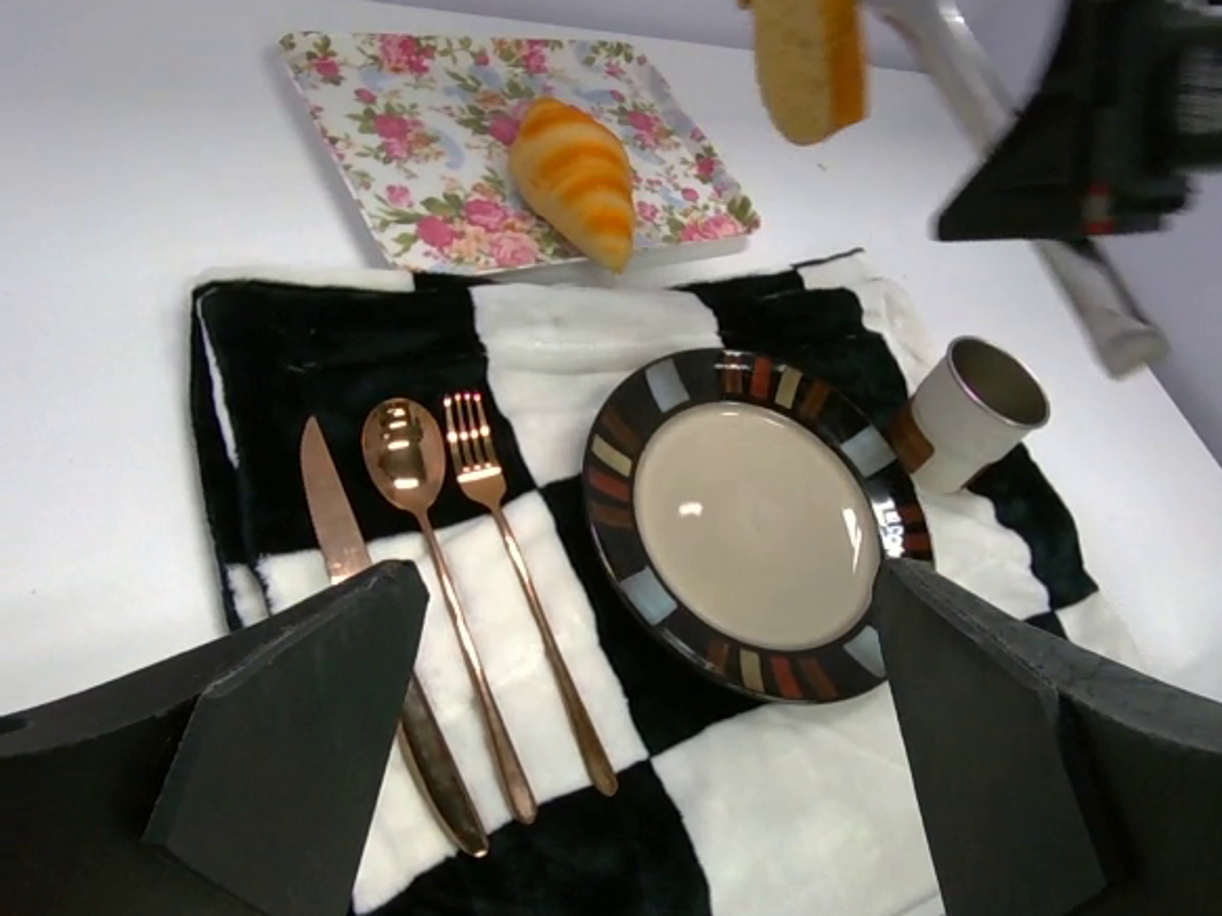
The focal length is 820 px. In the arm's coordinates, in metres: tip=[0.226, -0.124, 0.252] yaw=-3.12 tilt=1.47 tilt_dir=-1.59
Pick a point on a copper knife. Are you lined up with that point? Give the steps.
Copper knife: pixel (430, 759)
Going straight down, the gripper lands at: (435, 821)
Offset right in the picture ≈ -0.005 m
Offset up in the picture ≈ 0.024 m
Picture right, in the arm's axes = (cos(yaw), sin(yaw)) = (cos(-3.12), sin(-3.12)) = (-1.000, -0.022)
Picture up, in the arm's axes = (-sin(yaw), cos(yaw)) = (0.022, -1.000)
Move = offset right × picture right + offset up × picture up = -0.005 × (-1.000, -0.022) + 0.024 × (0.022, -1.000) = (0.006, -0.024) m
Target = tip + move = (0.226, -0.124) + (0.006, -0.024) = (0.232, -0.148) m
Distance to move = √(0.006² + (-0.024)²) = 0.025 m
Lined up (within 0.02 m)? 0.025 ≥ 0.02, so no
